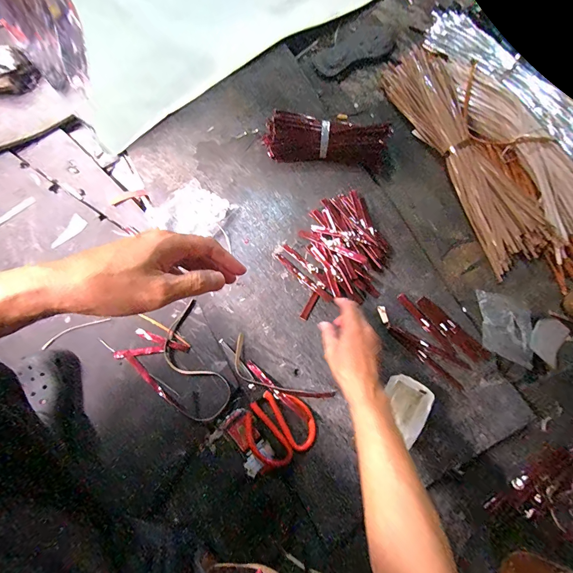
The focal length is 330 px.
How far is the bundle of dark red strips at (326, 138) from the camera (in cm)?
67.7
